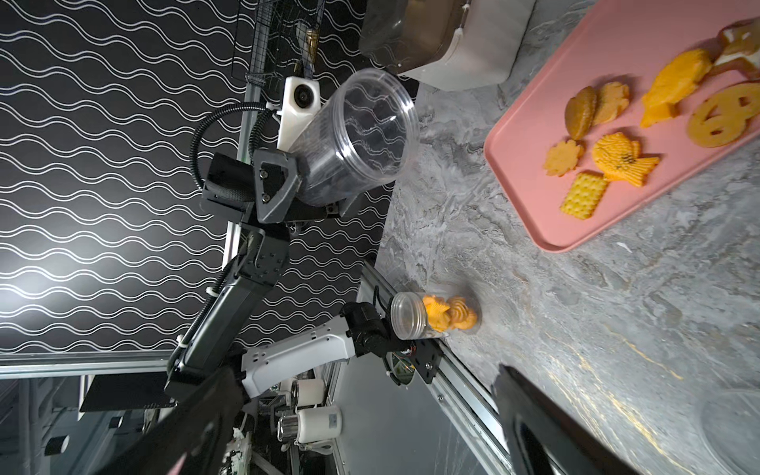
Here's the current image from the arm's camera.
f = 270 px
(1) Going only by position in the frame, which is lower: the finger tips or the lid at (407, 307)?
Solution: The finger tips.
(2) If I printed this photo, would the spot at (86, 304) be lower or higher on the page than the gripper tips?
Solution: Higher.
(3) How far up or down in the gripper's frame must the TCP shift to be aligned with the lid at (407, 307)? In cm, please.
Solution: 17.9 centimeters down.
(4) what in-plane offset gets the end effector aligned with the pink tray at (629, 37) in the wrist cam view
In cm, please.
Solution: 28.5 centimeters right, then 13.7 centimeters up.
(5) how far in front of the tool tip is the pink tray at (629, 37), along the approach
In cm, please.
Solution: 29.0 centimeters.
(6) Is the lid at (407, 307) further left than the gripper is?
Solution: Nope.
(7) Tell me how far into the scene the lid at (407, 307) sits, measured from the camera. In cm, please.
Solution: 39.1 centimeters.
